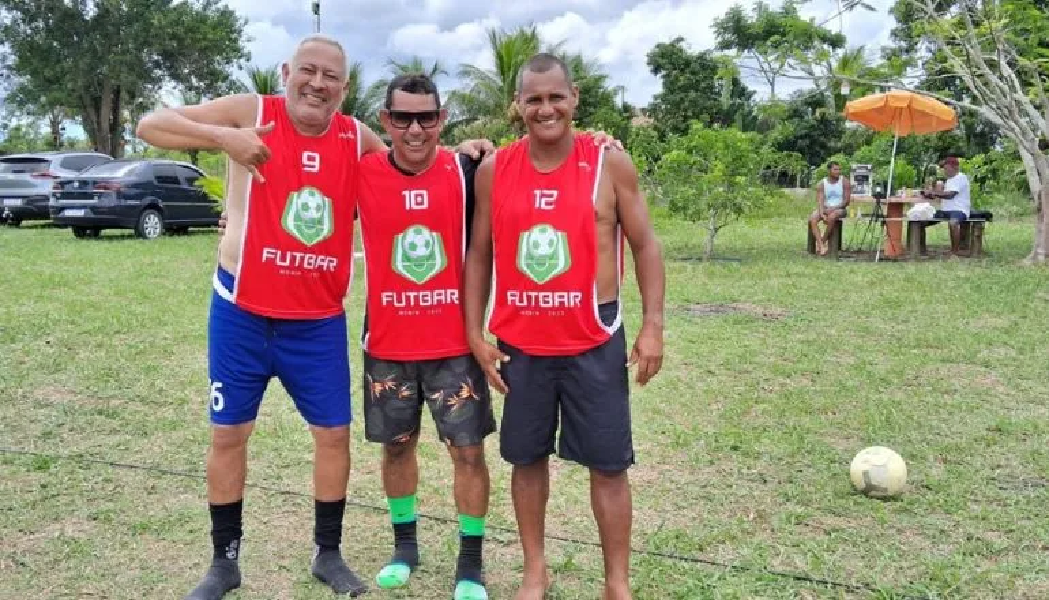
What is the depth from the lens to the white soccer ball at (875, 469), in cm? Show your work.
Edges: (849, 472), (907, 472)
Real size parallel to the image plane ≈ 26.6 cm
Apparent size = 907 − 849 = 58 px
Focal length ≈ 900 px
Distance = focal length × real size / apparent size = 900 × 26.6 / 58 = 412.8 cm
